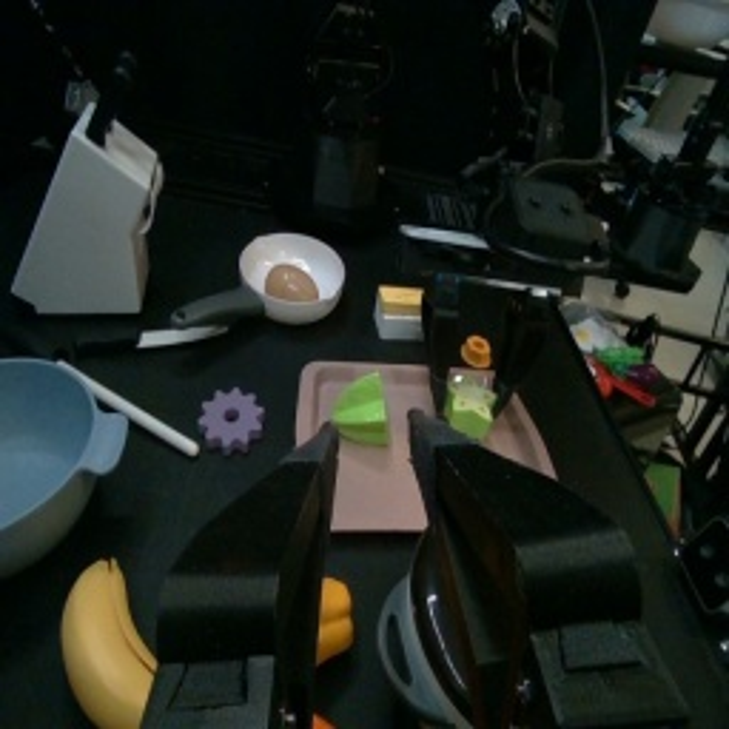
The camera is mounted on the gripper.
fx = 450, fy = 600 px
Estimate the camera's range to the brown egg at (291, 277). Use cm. About 46.7 centimetres.
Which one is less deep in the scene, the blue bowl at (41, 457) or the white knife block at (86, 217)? The blue bowl is closer.
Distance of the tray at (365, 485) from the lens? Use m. It's 0.358 metres away.
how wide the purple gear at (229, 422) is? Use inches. 2.1 inches wide.
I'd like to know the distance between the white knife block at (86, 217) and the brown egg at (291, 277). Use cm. Around 18.7 centimetres, point to point.
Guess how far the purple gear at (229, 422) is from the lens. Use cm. Maybe 36.6 centimetres.
